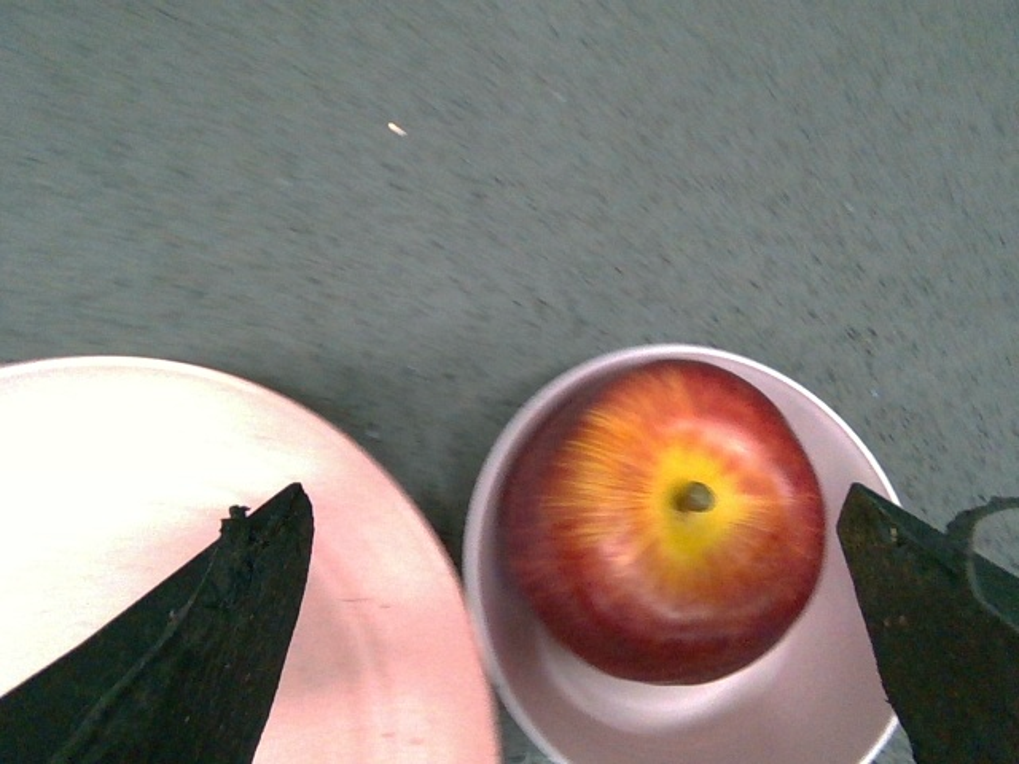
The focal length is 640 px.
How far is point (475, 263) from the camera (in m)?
0.241
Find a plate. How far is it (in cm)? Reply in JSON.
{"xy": [129, 454], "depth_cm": 18.9}
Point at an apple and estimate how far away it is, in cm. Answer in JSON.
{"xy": [663, 505], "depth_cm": 13.7}
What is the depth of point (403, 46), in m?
0.280
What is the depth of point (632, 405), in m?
0.147
